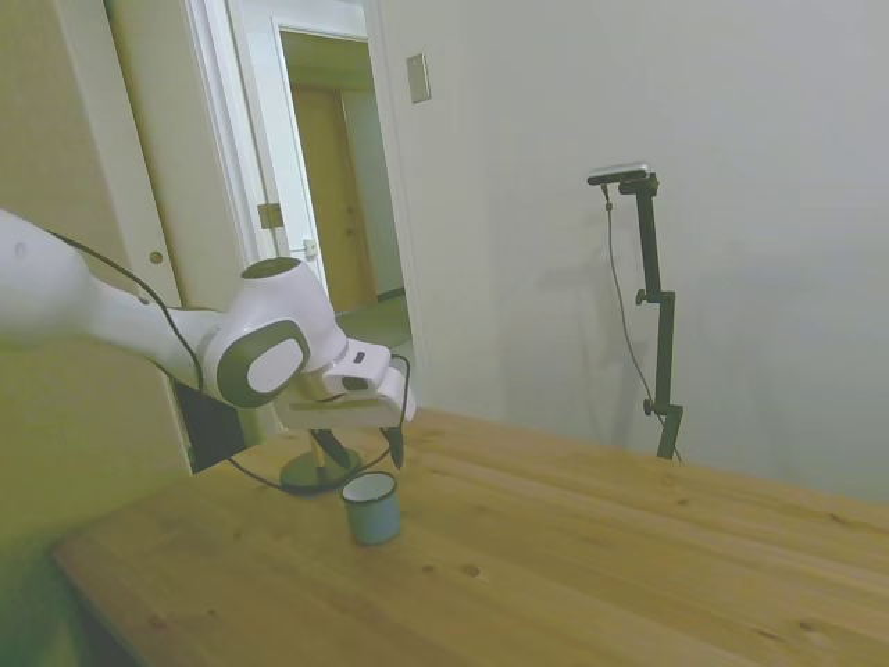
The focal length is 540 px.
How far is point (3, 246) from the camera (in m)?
0.398
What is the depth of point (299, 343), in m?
0.610
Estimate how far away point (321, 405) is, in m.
0.737
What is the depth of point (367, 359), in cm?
68.6
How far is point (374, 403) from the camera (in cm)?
71.0
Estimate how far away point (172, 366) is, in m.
0.627
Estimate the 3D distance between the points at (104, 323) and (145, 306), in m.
0.048
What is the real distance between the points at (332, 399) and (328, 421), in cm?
6.1
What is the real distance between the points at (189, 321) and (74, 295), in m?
0.190
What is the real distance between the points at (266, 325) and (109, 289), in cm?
15.9
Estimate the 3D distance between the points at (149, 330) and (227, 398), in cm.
12.5
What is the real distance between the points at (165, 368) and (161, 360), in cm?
1.4
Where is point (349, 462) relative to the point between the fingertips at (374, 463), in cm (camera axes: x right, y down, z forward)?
-3.9, 0.0, 0.9
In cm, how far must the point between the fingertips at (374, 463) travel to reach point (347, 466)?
4.1
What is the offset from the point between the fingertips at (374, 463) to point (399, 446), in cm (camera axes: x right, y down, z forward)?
4.1, -3.3, -3.6
